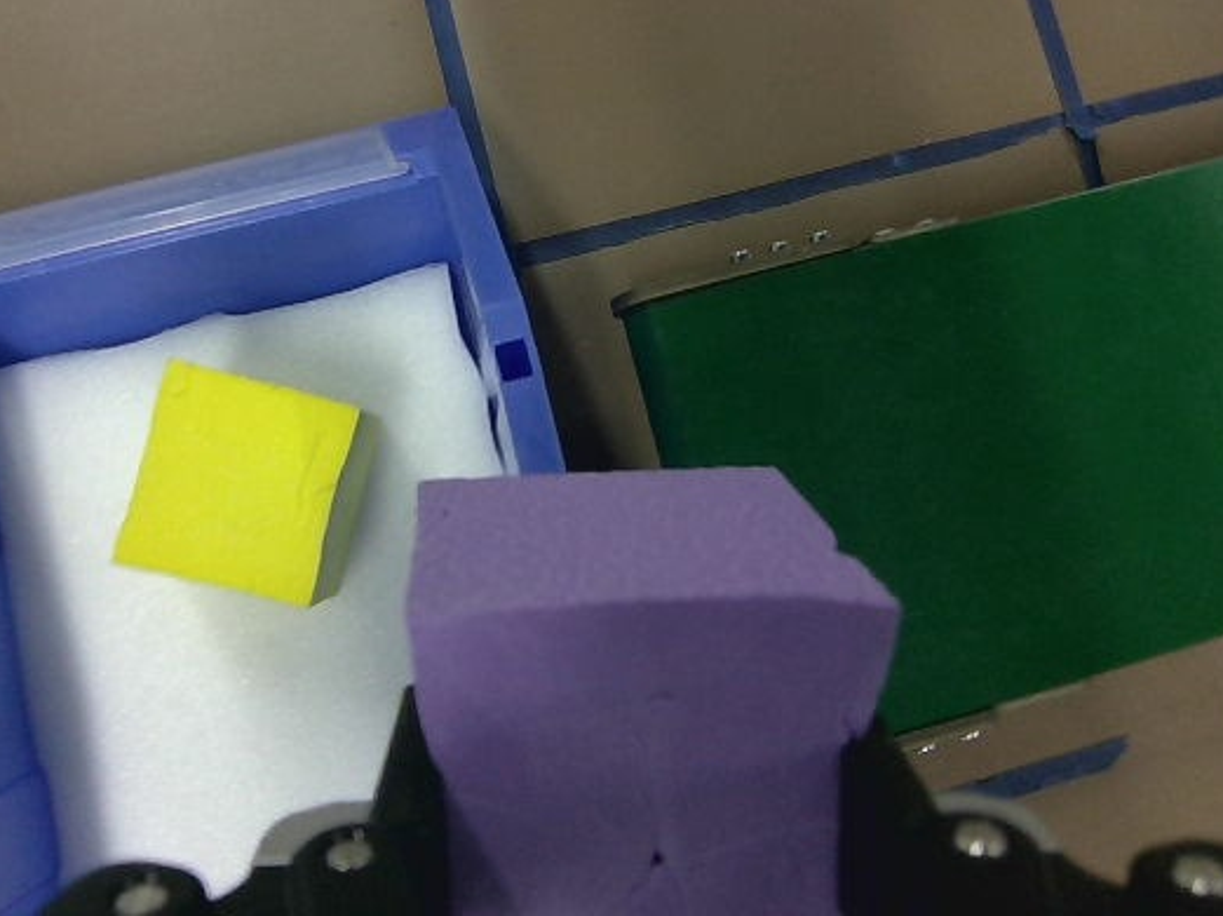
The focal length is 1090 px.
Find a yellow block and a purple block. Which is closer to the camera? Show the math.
Yellow block: pixel (242, 463), depth ≈ 31.9 cm
Purple block: pixel (656, 651), depth ≈ 13.6 cm
Depths: 13.6 < 31.9
Closer to the camera: purple block
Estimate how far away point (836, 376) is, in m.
0.353
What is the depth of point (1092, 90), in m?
0.446
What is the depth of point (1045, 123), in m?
0.444
